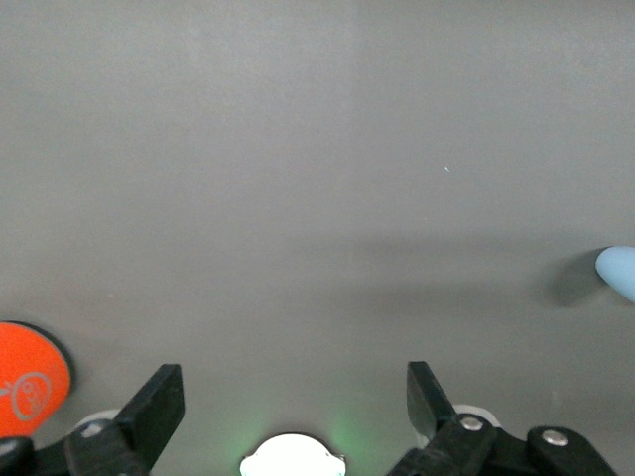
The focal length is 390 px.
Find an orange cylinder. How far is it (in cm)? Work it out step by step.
Pixel: (36, 376)
Opposite edges: (36, 327), (36, 428)
Apparent size = 428 − 327 = 101 px
Real size ≈ 15.0 cm
Distance = focal length × real size / apparent size = 390 × 15.0 / 101 = 57.9 cm
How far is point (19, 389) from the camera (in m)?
0.519
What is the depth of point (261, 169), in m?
0.546
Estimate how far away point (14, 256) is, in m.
0.581
